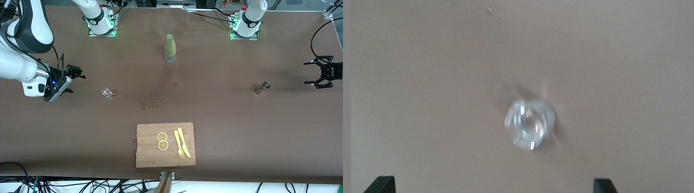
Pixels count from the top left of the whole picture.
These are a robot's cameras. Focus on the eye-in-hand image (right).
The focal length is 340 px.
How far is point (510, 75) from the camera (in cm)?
44.5
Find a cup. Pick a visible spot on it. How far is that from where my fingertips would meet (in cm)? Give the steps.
Where the fingertips would meet: pixel (497, 185), depth ≈ 16.4 cm
Cup: pixel (529, 122), depth ≈ 43.3 cm
Forward = object depth - fingertip depth = 43.3 - 16.4 = 26.9 cm
Right of the fingertips ≈ 2.3 cm
Down from the fingertips ≈ 1.7 cm
Distance = sqrt(forward^2 + right^2 + down^2) = sqrt(26.9^2 + 2.3^2 + 1.7^2) = 27.1 cm
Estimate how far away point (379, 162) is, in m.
0.515
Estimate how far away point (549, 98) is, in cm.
42.9
